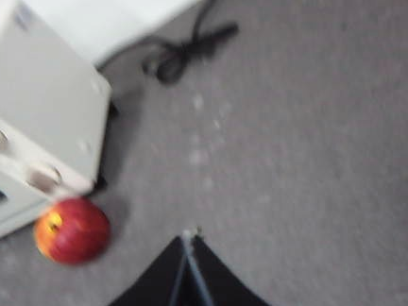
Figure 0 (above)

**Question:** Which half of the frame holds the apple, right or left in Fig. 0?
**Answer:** left

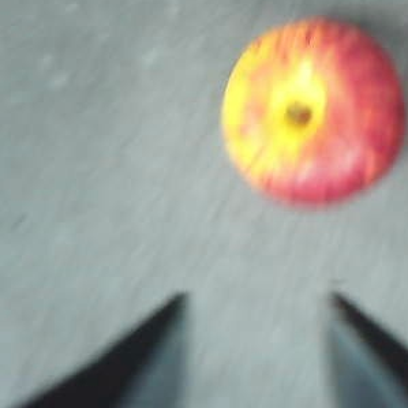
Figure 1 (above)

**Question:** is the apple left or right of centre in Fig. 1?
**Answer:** right

